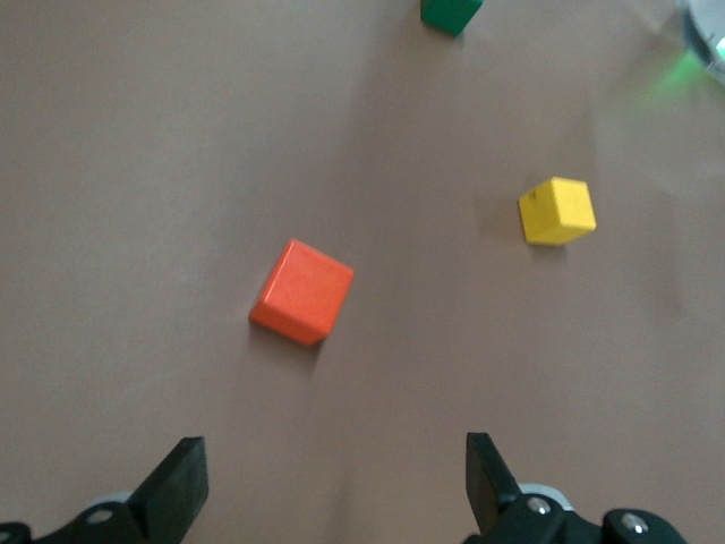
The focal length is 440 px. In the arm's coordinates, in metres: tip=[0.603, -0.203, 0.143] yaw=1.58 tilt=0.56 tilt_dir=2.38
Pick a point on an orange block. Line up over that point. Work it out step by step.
Orange block: at (298, 305)
Going straight down, the gripper lands at: (264, 431)
Error right in the picture ≈ 0.011 m
Error up in the picture ≈ 0.080 m
Picture right, in the arm's axes = (cos(yaw), sin(yaw)) = (cos(1.58), sin(1.58)) = (-0.009, 1.000)
Picture up, in the arm's axes = (-sin(yaw), cos(yaw)) = (-1.000, -0.009)
Move = error right * picture right + error up * picture up = 0.011 * (-0.009, 1.000) + 0.080 * (-1.000, -0.009) = (-0.080, 0.010) m
Goal = tip + move = (0.603, -0.203) + (-0.080, 0.010) = (0.523, -0.193) m
Length of the move = sqrt((-0.080)^2 + 0.010^2) = 0.081 m
Lined up to begin with (within 0.02 m)? 0.081 >= 0.02, so no
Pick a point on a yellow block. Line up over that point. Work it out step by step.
Yellow block: at (557, 212)
Going straight down, the gripper lands at: (264, 431)
Error right in the picture ≈ 0.262 m
Error up in the picture ≈ 0.191 m
Picture right, in the arm's axes = (cos(yaw), sin(yaw)) = (cos(1.58), sin(1.58)) = (-0.009, 1.000)
Picture up, in the arm's axes = (-sin(yaw), cos(yaw)) = (-1.000, -0.009)
Move = error right * picture right + error up * picture up = 0.262 * (-0.009, 1.000) + 0.191 * (-1.000, -0.009) = (-0.193, 0.260) m
Goal = tip + move = (0.603, -0.203) + (-0.193, 0.260) = (0.410, 0.057) m
Length of the move = sqrt((-0.193)^2 + 0.260^2) = 0.324 m
Lined up to begin with (within 0.02 m)? 0.324 >= 0.02, so no
